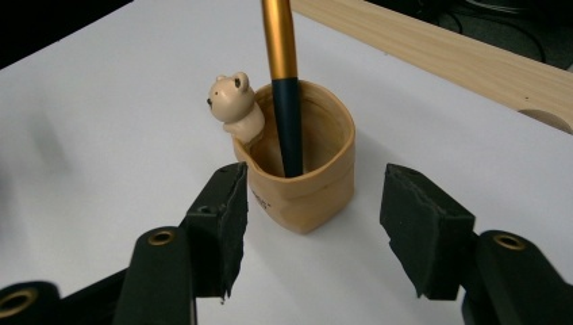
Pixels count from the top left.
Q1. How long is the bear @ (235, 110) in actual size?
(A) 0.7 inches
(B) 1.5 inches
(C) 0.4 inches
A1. B

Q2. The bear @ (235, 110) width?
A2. 0.9 inches

